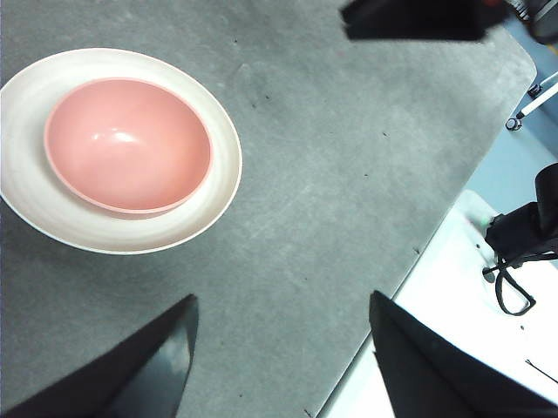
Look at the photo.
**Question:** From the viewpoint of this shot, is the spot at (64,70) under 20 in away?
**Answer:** yes

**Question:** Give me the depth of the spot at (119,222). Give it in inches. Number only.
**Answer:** 11.6

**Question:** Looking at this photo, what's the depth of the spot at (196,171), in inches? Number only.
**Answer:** 13.4

